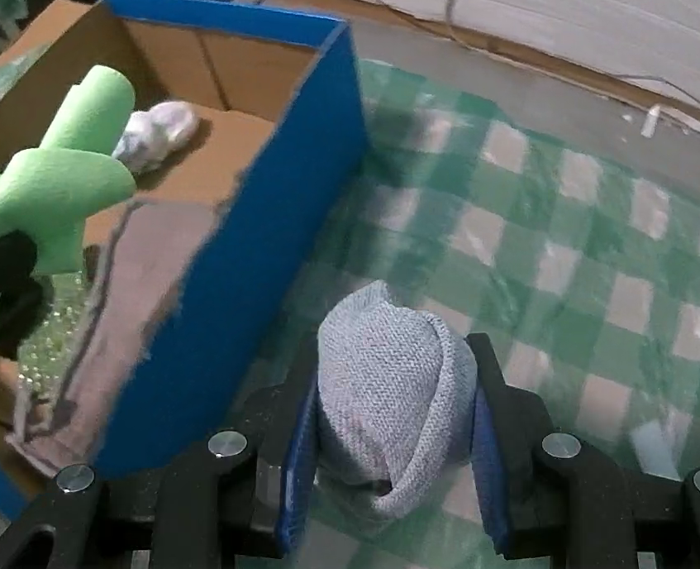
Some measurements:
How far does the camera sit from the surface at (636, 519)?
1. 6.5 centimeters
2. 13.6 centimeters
1.

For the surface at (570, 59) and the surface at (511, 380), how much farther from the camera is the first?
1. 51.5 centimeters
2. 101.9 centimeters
1.

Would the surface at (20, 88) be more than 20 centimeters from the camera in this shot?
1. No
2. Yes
2.

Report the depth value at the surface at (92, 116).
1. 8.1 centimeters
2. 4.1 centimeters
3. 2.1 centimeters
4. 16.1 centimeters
4.

